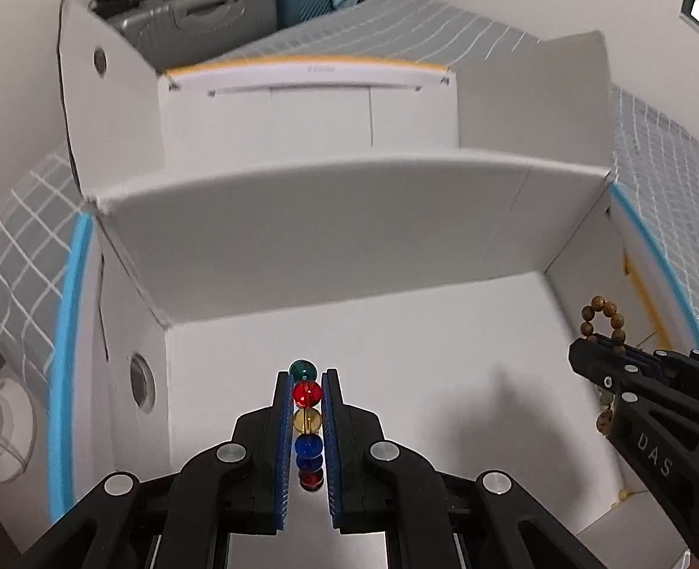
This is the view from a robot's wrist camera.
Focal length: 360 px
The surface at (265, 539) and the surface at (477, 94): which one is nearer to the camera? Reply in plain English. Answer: Should be the surface at (265, 539).
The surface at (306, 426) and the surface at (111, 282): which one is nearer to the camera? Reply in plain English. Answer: Should be the surface at (306, 426).
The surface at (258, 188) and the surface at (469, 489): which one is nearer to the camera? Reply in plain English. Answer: Should be the surface at (469, 489).
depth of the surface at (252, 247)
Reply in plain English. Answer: The depth is 191 mm.
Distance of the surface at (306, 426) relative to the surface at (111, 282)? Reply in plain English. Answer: Somewhere around 119 mm.
